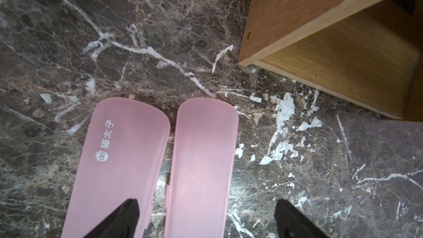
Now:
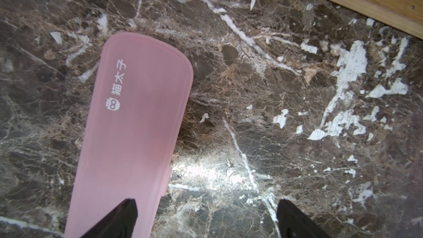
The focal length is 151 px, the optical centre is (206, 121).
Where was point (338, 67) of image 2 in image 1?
[276, 111]
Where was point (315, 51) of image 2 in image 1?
[259, 101]
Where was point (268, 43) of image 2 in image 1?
[226, 96]
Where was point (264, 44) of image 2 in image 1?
[223, 97]
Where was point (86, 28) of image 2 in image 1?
[75, 89]
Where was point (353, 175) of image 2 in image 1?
[293, 187]
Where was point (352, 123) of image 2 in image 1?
[289, 150]
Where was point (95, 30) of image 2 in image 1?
[84, 91]
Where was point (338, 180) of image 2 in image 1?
[283, 192]
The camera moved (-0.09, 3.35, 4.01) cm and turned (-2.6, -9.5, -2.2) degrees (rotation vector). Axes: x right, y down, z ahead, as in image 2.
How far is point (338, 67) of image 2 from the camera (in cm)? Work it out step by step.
Match in image 1: (276, 111)
Lens distortion: small
Without the rotation = (276, 111) rotated by (2.6, 9.5, 2.2) degrees = (310, 106)
Parallax in y = 106 - 67 = 39 px
Pixels from centre = 106 - 121 = -15 px
Depth = (focal length · move down - pixels from centre · move ahead) / parallax = (151 · 3.35 - (-15) · 4.01) / 39 = (505.85 - (-60.15)) / 39 = 566 / 39 = 14.5 cm
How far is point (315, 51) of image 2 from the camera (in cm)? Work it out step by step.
Match in image 1: (259, 101)
Lens distortion: small, but non-square pixels can throw off triangulation
Depth ≈ 15.0 cm
